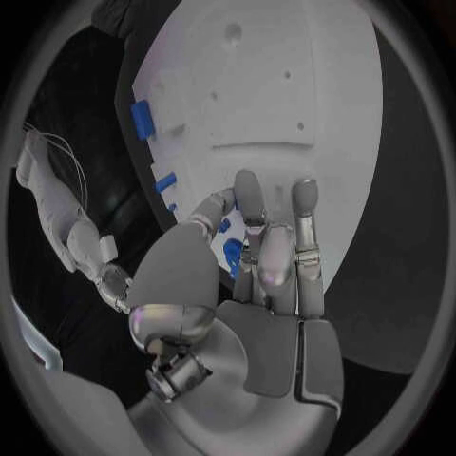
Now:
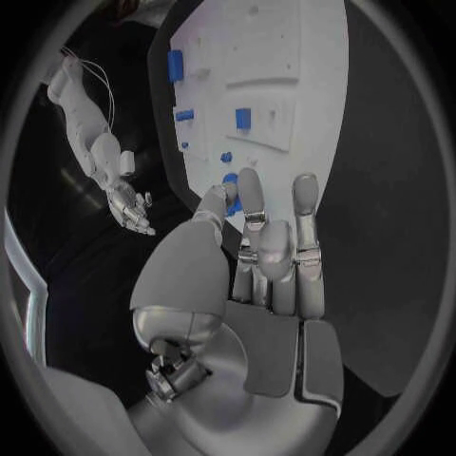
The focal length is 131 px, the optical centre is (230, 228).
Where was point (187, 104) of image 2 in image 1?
[165, 165]
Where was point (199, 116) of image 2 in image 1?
[183, 180]
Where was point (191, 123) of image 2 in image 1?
[175, 188]
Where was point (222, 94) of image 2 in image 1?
[207, 156]
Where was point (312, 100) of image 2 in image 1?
[333, 166]
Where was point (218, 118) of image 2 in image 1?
[206, 184]
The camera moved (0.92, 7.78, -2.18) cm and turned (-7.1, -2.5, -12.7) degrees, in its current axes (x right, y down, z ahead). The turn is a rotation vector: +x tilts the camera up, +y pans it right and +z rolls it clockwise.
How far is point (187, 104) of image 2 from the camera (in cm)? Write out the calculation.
Same point in image 1: (165, 165)
Lens distortion: too large to triangulate
Depth by eye ≈ 24.1 cm
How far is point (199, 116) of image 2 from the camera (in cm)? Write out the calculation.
Same point in image 1: (183, 180)
Lens distortion: too large to triangulate
Depth by eye ≈ 23.0 cm
